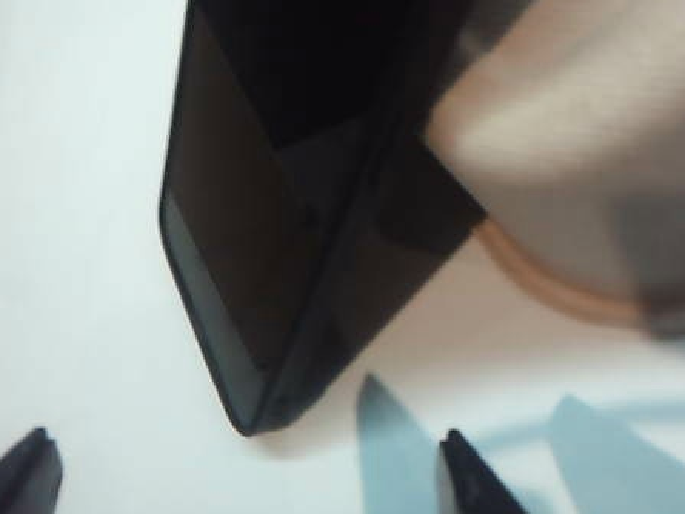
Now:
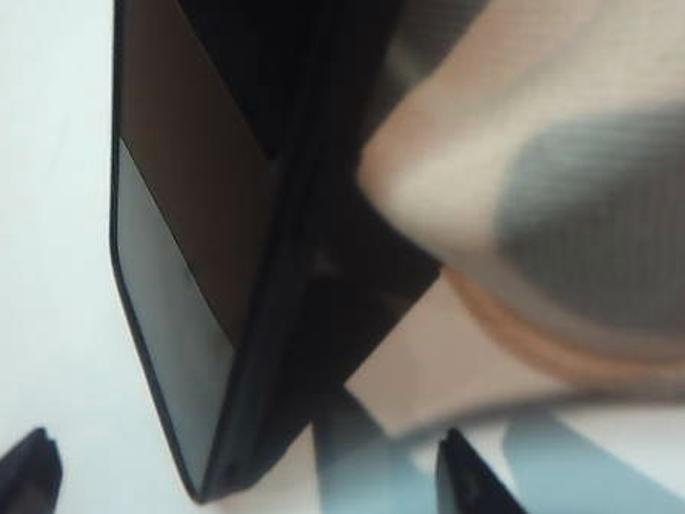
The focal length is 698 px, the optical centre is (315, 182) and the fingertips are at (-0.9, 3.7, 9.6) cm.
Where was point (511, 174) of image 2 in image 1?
[562, 125]
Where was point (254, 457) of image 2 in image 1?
[302, 390]
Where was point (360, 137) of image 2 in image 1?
[431, 99]
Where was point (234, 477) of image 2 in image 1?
[284, 407]
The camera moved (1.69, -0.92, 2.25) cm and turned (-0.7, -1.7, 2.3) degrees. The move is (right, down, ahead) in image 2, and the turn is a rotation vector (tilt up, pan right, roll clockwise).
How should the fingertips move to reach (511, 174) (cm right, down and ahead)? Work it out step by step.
In image 1: (562, 125)
Lens distortion: small
Without the rotation = (562, 125) rotated by (0.7, 1.7, -2.3) degrees = (583, 105)
Parallax in x = 583 - 511 = 72 px
Pixels from centre = 583 - 315 = 268 px
Depth = (focal length * move right - pixels from centre * move ahead) / parallax = (698 * 1.69 - 268 * 2.25) / 72 = (1179.62 - 603) / 72 = 576.62 / 72 = 8.0 cm
Right of the camera = (x - centre x) * depth / focal length = (511 - 315) * 8.0 / 698 = 2.2 cm
Down from the camera = (y - centre y) * depth / focal length = (174 - 182) * 8.0 / 698 = -0.1 cm
Offset = (right, down, depth) - fingertips = (2.2, -0.1, 8.0) - (-0.9, 3.7, 9.6) = (3.1, -3.8, -1.6) cm
Is that point where the fingertips would close? no
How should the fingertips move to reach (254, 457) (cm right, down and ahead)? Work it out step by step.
In image 1: (302, 390)
Lens distortion: small
Without the rotation = (302, 390) rotated by (0.7, 1.7, -2.3) degrees = (331, 381)
Parallax in x = 331 - 254 = 77 px
Pixels from centre = 331 - 315 = 16 px
Depth = (focal length * move right - pixels from centre * move ahead) / parallax = (698 * 1.69 - 16 * 2.25) / 77 = (1179.62 - 36) / 77 = 1143.62 / 77 = 14.9 cm
Right of the camera = (x - centre x) * depth / focal length = (254 - 315) * 14.9 / 698 = -1.3 cm
Down from the camera = (y - centre y) * depth / focal length = (457 - 182) * 14.9 / 698 = 5.9 cm
Offset = (right, down, depth) - fingertips = (-1.3, 5.9, 14.9) - (-0.9, 3.7, 9.6) = (-0.4, 2.2, 5.3) cm
Is that point where the fingertips would close? no
